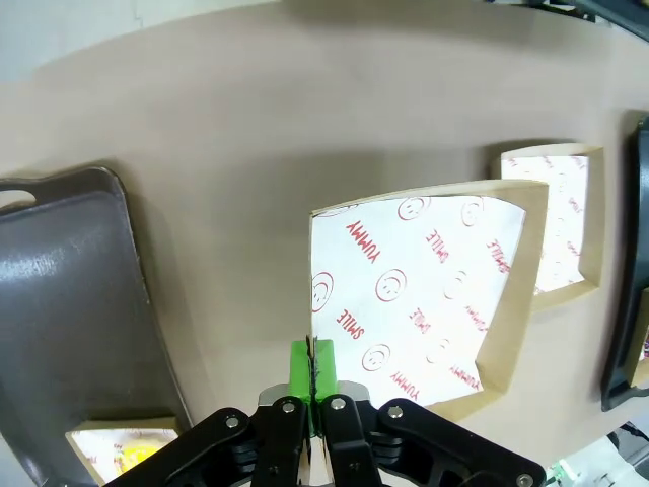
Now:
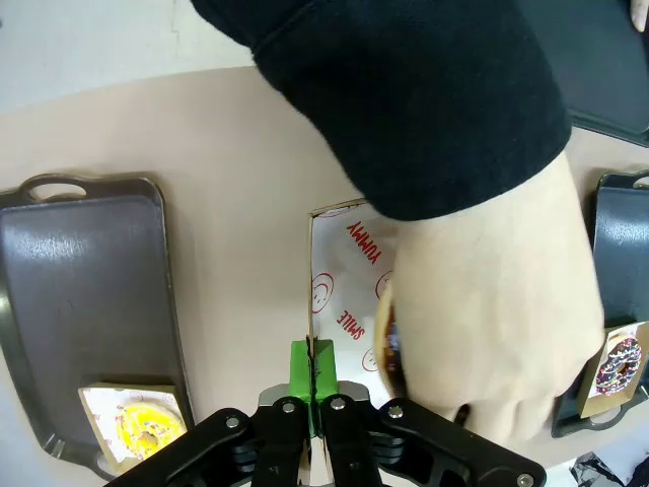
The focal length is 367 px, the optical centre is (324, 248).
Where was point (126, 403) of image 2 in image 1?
[122, 440]
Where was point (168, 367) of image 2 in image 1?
[163, 396]
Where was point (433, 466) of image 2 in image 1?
on the gripper
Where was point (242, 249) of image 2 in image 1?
[235, 241]
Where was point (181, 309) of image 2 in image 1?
[168, 326]
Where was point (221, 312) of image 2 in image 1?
[218, 324]
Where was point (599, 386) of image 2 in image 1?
[646, 350]
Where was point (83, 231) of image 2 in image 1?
[40, 245]
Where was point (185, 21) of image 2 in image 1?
out of view
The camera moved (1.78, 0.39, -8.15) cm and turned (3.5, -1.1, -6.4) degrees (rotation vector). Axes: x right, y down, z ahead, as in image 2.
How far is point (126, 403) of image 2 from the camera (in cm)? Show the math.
Match in image 1: (122, 440)
Lens distortion: too large to triangulate
Depth by eye ≈ 35.5 cm
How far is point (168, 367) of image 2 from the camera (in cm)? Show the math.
Match in image 1: (163, 396)
Lens distortion: too large to triangulate
Depth by eye ≈ 37.8 cm
